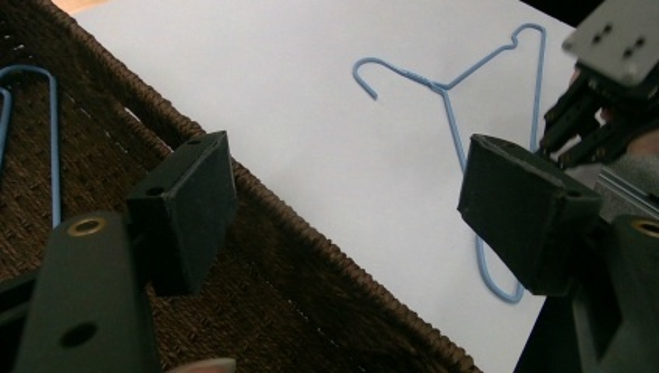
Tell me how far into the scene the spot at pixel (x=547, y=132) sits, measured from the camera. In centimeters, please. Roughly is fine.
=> 28 cm
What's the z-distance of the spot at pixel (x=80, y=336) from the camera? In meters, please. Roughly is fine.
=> 0.05 m
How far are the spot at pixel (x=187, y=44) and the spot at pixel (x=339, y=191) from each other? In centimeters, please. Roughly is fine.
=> 22 cm
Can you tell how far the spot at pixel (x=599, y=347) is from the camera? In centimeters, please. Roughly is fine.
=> 7 cm
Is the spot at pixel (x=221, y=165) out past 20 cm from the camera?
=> no
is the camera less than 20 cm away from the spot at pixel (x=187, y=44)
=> no
